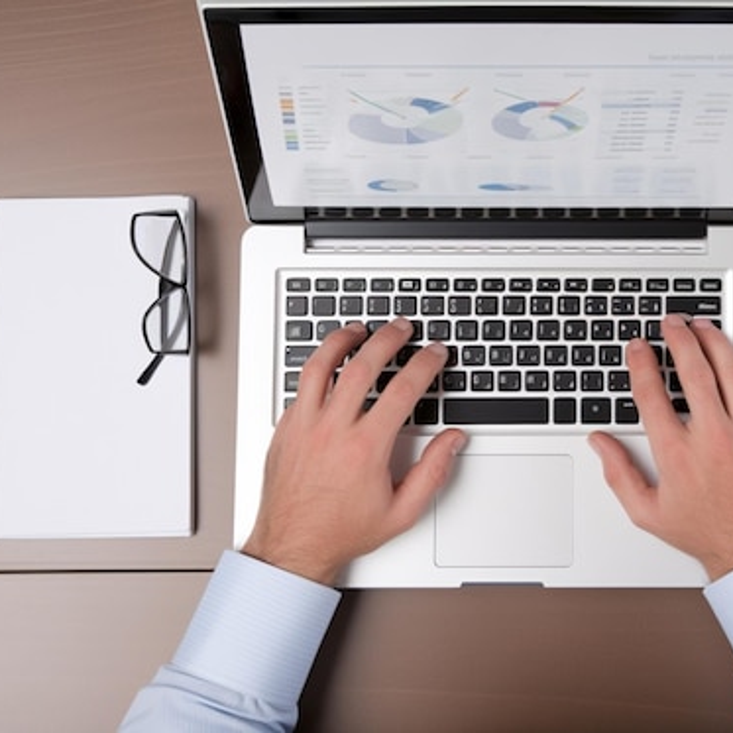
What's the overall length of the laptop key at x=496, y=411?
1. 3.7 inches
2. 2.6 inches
2
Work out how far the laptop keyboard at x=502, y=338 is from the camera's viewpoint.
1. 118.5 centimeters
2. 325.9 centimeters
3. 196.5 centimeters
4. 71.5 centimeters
4
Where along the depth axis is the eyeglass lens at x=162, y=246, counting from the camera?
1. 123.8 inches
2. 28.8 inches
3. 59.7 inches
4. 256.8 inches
2
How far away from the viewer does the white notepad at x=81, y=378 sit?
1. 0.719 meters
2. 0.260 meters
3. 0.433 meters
1
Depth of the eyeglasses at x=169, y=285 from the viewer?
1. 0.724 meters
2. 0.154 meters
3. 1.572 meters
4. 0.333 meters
1
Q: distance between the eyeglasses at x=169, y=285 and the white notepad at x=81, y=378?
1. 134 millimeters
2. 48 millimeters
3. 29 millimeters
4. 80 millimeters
4
